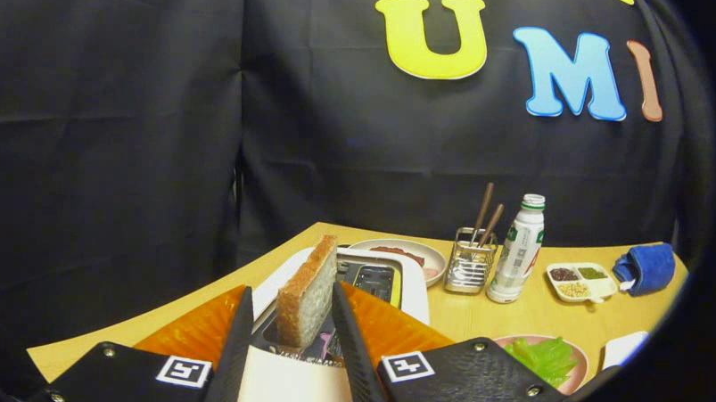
The white bottle at <518, 250> lies at roughly 40.8 cm from the camera.
In this image, the depth of point <513, 116> is roughly 68.5 cm.
Of point <89, 44> and point <180, 37>, the lower depth value goes to point <89, 44>.
The range from the camera to point <410, 307> is 19.0 cm.
Straight-line distance, point <68, 292> to the white bottle at <518, 250>: 95.3 cm.
The estimated depth of point <274, 143> from the camera is 86.0 cm.
